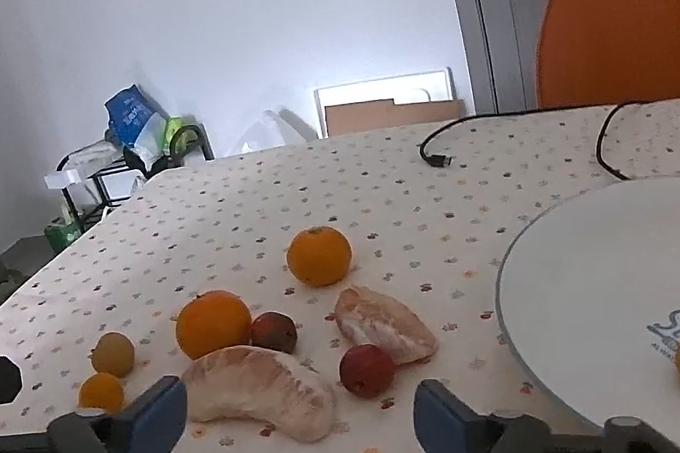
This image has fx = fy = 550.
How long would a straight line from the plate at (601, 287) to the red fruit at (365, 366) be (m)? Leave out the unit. 0.127
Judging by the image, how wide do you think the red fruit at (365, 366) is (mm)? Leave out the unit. 26
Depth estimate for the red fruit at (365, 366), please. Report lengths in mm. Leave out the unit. 242
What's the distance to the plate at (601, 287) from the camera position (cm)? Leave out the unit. 24.5
